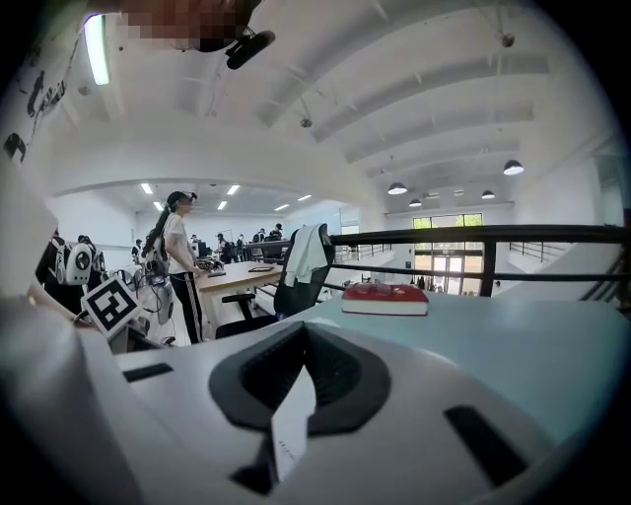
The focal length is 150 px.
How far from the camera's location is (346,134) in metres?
3.140

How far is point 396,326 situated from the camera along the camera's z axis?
0.345 metres

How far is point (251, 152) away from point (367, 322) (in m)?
3.293

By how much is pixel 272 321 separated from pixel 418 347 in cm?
93.8

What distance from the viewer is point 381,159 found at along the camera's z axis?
154.20 inches

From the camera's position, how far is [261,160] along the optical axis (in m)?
2.678

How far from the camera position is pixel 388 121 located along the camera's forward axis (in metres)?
2.545

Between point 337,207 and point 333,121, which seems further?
point 337,207

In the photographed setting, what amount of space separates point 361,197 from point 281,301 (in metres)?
4.801

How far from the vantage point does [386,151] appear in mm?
3509

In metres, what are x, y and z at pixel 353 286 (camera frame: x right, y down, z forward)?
(0.166, 0.136, 0.543)

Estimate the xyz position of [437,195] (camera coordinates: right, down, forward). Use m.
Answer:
(4.642, -1.998, 4.267)

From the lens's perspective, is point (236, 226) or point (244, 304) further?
point (236, 226)

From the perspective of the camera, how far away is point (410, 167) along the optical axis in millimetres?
3749

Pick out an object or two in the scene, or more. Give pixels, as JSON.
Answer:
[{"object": "page", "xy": [292, 425]}]

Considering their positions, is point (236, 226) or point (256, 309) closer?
point (256, 309)

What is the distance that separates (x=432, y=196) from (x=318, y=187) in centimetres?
437.2

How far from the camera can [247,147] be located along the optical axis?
2463mm
